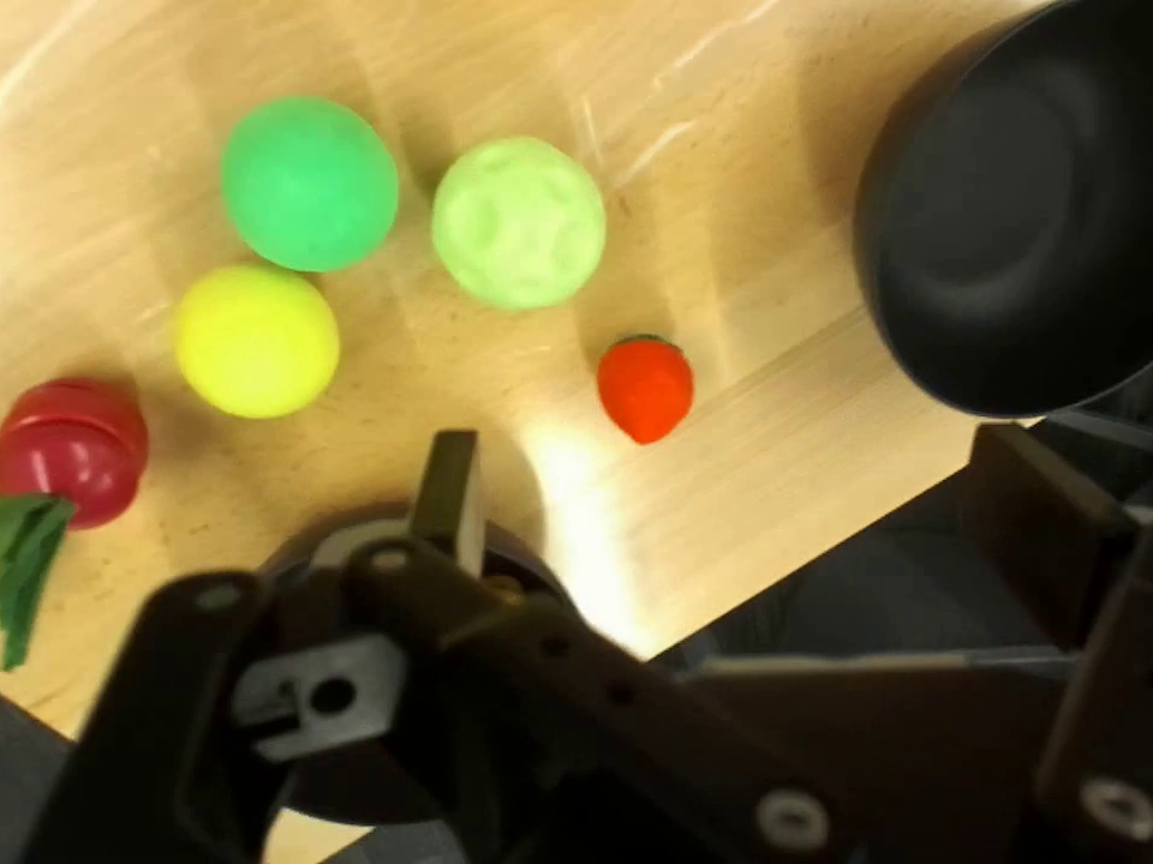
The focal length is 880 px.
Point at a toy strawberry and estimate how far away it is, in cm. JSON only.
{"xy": [644, 390], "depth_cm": 37.4}
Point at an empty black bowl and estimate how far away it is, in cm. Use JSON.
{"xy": [1071, 204], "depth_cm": 39.6}
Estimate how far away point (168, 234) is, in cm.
34.4
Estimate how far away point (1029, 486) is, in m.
0.14
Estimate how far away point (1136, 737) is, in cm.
7.7
